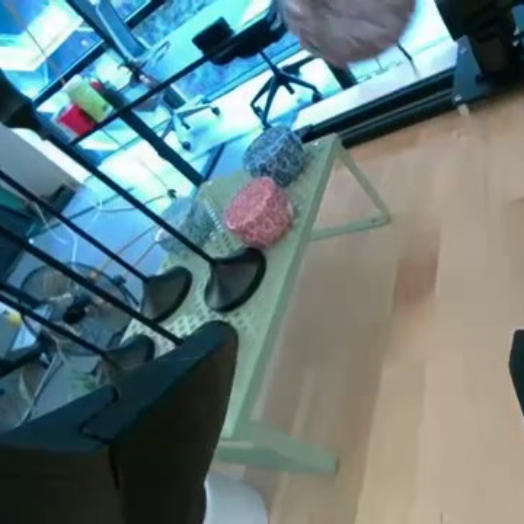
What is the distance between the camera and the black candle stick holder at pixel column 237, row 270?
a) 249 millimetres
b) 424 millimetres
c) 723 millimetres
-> b)
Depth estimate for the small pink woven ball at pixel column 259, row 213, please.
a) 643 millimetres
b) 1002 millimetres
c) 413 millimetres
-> c)
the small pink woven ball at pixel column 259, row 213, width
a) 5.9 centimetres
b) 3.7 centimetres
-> a)
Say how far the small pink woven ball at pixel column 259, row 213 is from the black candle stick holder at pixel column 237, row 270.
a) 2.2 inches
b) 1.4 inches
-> a)
